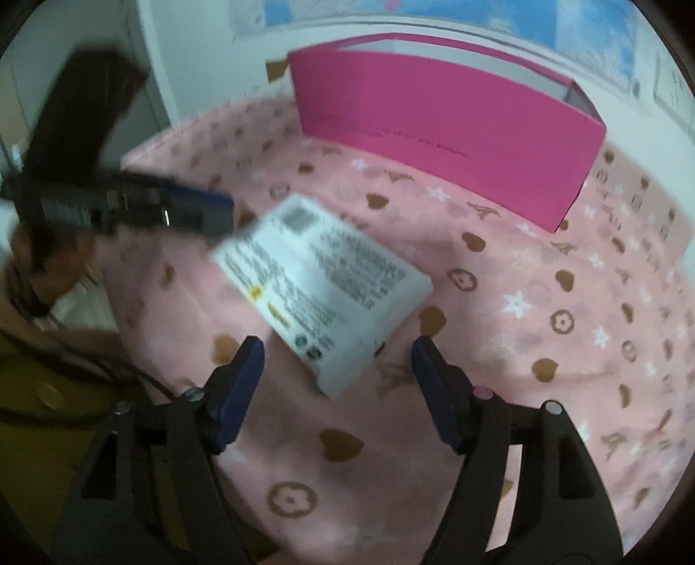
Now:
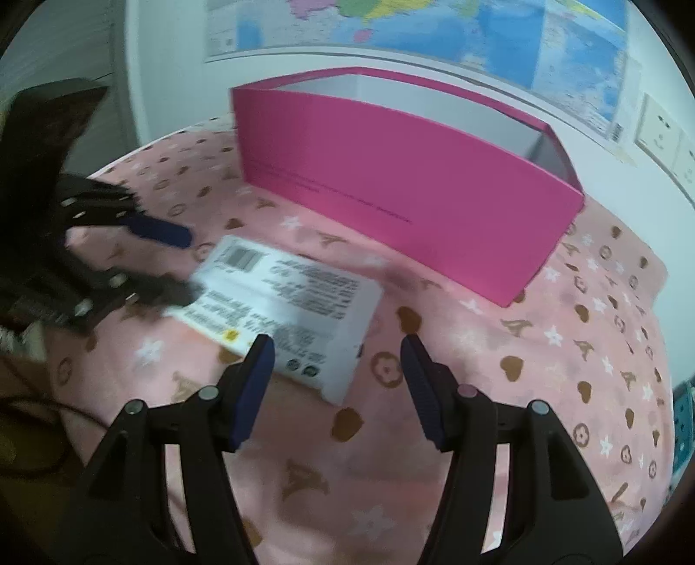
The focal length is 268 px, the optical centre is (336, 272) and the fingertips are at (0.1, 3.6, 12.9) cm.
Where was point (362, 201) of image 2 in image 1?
[423, 140]
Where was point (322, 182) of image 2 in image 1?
[382, 127]
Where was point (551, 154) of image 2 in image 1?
[579, 104]
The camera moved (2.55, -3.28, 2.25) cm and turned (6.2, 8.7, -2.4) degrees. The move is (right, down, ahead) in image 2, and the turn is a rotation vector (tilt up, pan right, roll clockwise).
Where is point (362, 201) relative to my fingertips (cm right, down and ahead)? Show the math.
Same point in image 1: (423, 140)
Lens distortion: too large to triangulate
Depth by eye ≈ 19.5 cm
Right of the camera = (x - centre x) * depth / focal length = (362 - 336) * 19.5 / 268 = 1.9 cm
Down from the camera = (y - centre y) * depth / focal length = (201 - 272) * 19.5 / 268 = -5.2 cm
From the fingertips = (right, down, depth) - fingertips = (1.9, -5.2, 19.5) - (0.1, 3.6, 12.9) = (1.8, -8.8, 6.6) cm
Between the fingers? no
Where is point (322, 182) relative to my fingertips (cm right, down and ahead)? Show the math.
Same point in image 1: (382, 127)
Lens distortion: too large to triangulate
Depth by eye ≈ 20.7 cm
Right of the camera ≈ -1.1 cm
Down from the camera ≈ -7.2 cm
From the fingertips = (right, down, depth) - fingertips = (-1.1, -7.2, 20.7) - (0.1, 3.6, 12.9) = (-1.2, -10.8, 7.8) cm
Between the fingers? no
